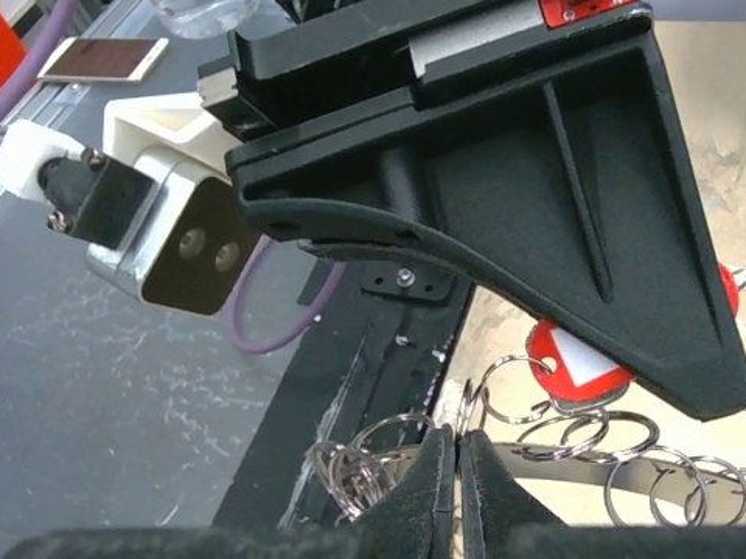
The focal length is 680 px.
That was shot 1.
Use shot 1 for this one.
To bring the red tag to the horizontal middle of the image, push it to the left.
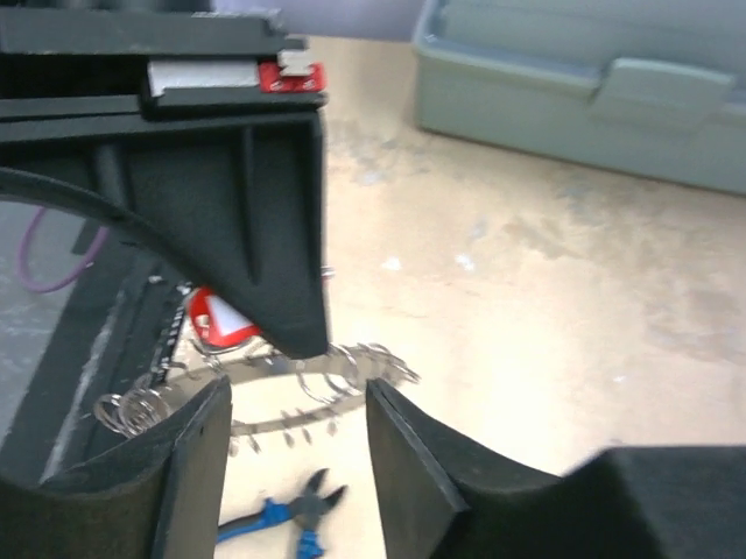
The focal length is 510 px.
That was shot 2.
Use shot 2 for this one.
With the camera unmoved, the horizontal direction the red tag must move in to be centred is right.
